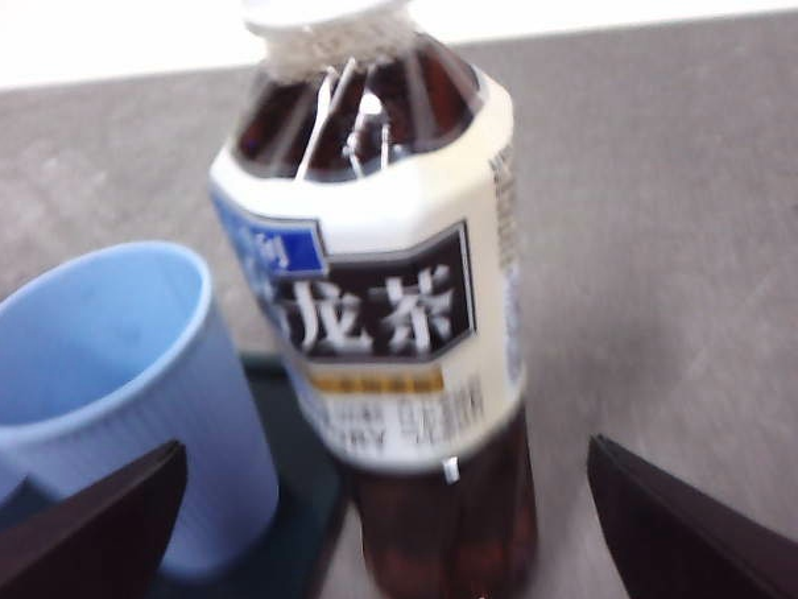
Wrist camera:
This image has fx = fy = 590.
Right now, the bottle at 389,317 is 3.5 centimeters from the gripper tips.
